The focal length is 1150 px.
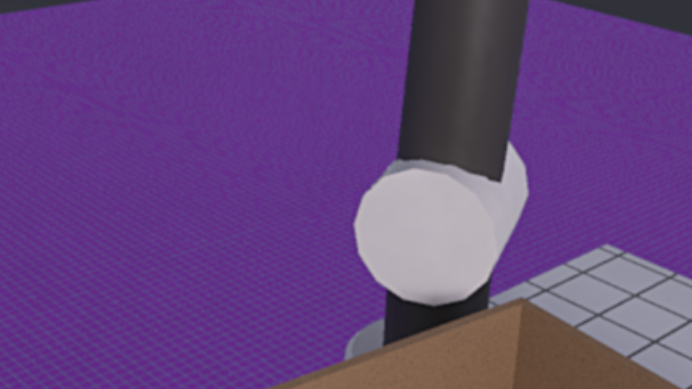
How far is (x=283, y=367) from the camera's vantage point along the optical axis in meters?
2.488

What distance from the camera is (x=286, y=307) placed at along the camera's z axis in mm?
2730

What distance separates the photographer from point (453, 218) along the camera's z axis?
0.667 metres

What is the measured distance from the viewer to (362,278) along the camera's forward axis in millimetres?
2881

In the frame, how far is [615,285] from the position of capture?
94.0cm

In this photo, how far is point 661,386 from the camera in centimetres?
58.1

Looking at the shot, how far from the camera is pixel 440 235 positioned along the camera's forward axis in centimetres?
67.4
